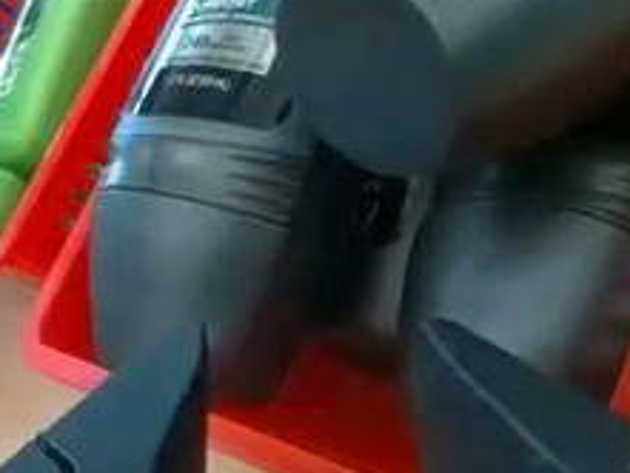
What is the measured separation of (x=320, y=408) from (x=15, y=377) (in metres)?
0.137

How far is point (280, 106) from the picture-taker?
0.498ft

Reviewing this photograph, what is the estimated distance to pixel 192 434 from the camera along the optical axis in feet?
0.279

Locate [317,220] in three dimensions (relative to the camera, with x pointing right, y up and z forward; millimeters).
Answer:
(0, 3, 155)

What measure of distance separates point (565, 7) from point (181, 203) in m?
0.070

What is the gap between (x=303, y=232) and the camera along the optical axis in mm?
154

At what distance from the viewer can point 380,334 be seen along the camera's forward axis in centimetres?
15.8

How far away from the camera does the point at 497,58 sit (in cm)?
11.1

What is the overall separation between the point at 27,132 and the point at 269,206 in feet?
0.324

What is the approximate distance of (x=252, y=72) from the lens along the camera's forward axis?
6.07 inches

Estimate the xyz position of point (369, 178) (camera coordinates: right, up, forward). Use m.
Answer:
(0.009, 0.010, 0.160)

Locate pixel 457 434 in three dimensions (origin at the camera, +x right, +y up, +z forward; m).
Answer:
(0.015, -0.021, 0.101)

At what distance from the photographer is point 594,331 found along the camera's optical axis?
135 millimetres

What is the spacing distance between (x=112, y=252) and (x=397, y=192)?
51mm

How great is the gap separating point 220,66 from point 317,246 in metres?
0.035

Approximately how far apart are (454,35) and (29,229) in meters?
0.118

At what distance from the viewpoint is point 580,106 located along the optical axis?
0.123 metres

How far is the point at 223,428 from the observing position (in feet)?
0.459
